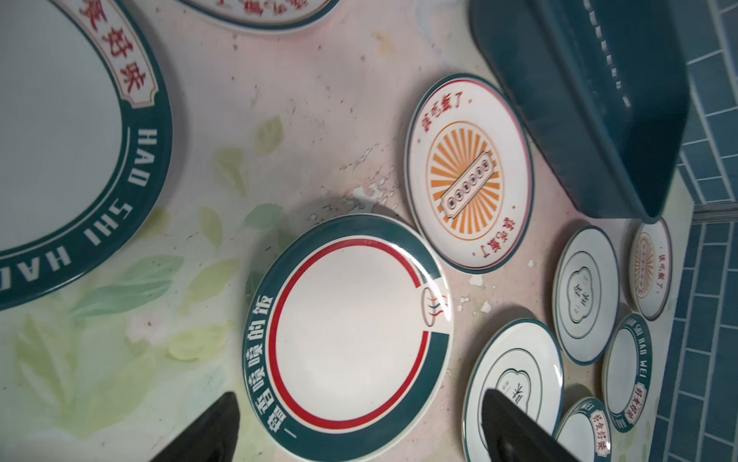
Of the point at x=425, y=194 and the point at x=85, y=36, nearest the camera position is the point at x=85, y=36.
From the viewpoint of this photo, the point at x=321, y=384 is 8.1 inches away.
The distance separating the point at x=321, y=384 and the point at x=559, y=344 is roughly 13.9 inches.
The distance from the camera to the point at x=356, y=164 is 8.5 inches.
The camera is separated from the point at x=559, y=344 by 14.4 inches.
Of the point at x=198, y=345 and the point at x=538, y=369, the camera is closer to the point at x=198, y=345.
